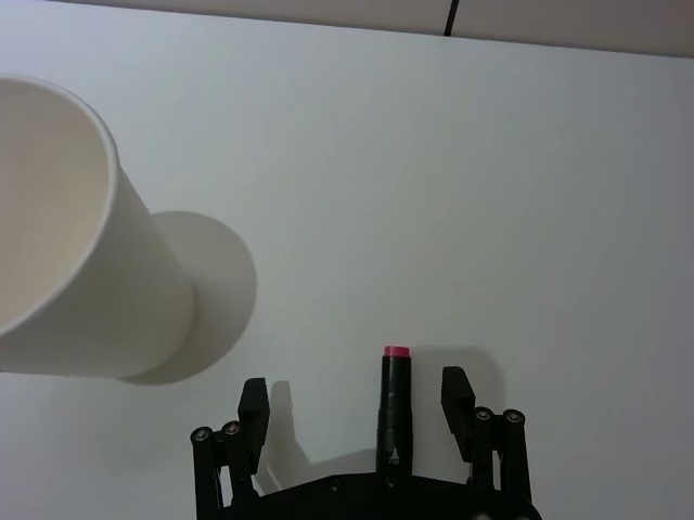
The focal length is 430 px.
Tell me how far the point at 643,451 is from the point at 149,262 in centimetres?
25.1

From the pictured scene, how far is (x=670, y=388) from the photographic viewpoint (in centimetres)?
22.7

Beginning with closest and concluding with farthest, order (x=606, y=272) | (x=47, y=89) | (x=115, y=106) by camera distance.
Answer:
(x=47, y=89) < (x=606, y=272) < (x=115, y=106)

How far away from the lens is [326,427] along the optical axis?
21.5cm

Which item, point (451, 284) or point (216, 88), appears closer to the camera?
point (451, 284)

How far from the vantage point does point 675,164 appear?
268mm

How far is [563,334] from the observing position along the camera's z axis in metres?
0.233

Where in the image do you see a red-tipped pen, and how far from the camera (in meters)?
(394, 401), 0.190 meters

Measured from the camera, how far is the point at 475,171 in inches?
10.31

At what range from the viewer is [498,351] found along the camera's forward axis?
0.229m

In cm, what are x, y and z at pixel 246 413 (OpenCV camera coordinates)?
(-3.5, 5.5, 15.2)

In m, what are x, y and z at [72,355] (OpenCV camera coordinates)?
(-0.086, 0.030, 0.134)

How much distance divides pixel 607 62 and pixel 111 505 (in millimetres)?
394

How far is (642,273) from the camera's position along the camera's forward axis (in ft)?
0.801

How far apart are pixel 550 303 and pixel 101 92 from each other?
30.8cm

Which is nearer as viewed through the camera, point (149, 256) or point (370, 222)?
point (149, 256)

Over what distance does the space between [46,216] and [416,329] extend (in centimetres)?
17.7

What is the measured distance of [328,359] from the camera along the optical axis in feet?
0.739
